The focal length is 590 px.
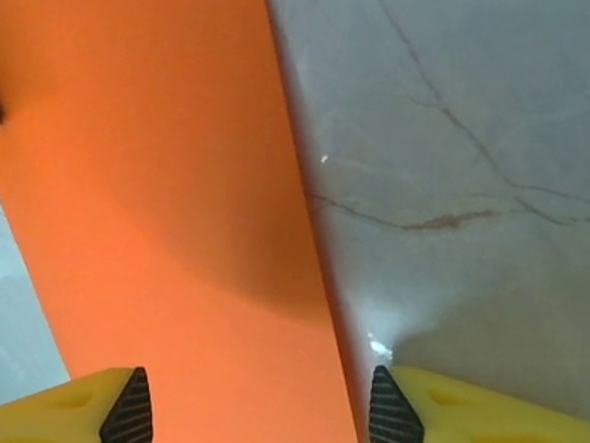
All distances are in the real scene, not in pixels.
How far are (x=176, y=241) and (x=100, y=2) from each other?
46 mm

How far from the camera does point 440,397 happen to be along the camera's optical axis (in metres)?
0.083

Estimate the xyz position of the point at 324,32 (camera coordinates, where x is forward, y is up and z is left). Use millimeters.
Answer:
(73, 24, -4)

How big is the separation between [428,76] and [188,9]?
36 mm

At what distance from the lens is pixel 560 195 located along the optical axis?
6.7 centimetres

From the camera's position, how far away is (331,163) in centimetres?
8.3

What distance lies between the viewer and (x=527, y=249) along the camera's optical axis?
7.3cm

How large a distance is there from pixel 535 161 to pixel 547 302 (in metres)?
0.019

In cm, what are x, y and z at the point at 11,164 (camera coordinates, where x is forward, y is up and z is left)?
(13.6, 1.3, 6.8)

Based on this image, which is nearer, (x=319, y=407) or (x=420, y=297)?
(x=420, y=297)

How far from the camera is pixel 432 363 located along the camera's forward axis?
0.091 m

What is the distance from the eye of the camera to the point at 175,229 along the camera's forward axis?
0.111m

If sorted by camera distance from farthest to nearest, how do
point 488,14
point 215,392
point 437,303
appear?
point 215,392, point 437,303, point 488,14

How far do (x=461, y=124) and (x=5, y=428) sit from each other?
0.065 m

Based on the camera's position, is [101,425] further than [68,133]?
No

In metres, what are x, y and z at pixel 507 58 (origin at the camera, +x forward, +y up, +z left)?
(0.062, 0.017, -0.022)

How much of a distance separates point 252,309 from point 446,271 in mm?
41

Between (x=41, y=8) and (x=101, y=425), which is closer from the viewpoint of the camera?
(x=101, y=425)

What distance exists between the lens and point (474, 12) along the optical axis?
0.203ft

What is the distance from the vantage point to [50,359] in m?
0.182

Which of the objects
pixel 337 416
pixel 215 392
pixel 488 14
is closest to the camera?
pixel 488 14

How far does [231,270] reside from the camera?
10.7 centimetres

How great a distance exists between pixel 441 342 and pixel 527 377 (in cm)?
1.2
